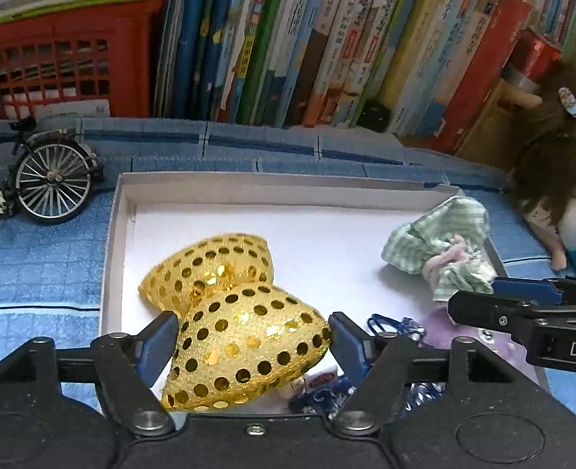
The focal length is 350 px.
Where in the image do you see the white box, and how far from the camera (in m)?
(114, 242), 0.194 m

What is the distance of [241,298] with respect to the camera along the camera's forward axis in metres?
0.152

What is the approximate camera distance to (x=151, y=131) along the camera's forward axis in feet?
0.865

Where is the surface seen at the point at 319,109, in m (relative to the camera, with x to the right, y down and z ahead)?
(0.035, -0.133, 0.362)

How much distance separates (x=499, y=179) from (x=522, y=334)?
352mm

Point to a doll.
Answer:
(559, 147)

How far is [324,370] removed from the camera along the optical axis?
19.7 cm

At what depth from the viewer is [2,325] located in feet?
0.518

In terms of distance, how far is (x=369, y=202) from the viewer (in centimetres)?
29.8

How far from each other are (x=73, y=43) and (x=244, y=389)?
25.1 cm

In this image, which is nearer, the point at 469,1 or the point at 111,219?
the point at 111,219

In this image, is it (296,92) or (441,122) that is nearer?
(296,92)

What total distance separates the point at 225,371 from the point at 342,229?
0.565 feet

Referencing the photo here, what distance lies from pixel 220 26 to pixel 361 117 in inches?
8.35

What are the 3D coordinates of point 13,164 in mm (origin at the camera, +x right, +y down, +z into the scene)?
(-209, -54, 207)

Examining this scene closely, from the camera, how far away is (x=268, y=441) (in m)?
0.055

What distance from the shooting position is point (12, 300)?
169 millimetres

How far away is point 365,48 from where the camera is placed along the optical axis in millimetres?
316

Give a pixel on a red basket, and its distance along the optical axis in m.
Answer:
(36, 67), 0.197 m

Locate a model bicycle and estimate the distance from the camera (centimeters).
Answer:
[7, 181], 20.2 centimeters

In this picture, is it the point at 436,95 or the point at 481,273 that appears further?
the point at 436,95
